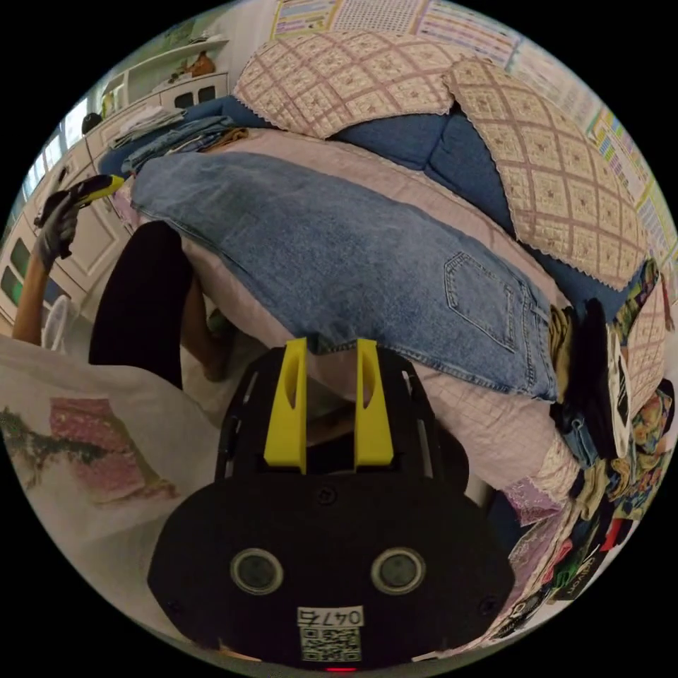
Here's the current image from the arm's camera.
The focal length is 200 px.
Q: what depth is pixel (x=265, y=217) at
Report lengths in mm.
A: 301
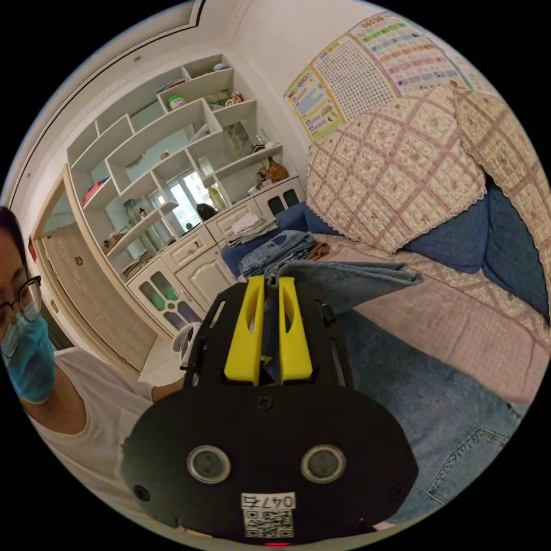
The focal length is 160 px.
Q: what depth is pixel (x=196, y=281) at
Report lengths in mm.
A: 1487
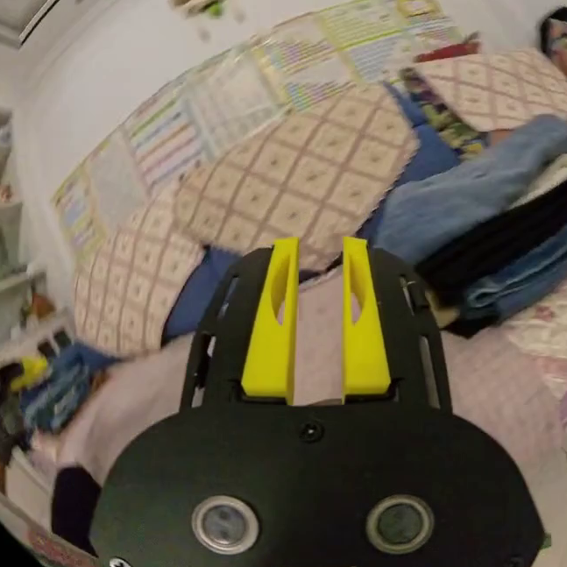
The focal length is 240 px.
Q: what depth is pixel (x=230, y=211) at
Report lengths in mm.
A: 926
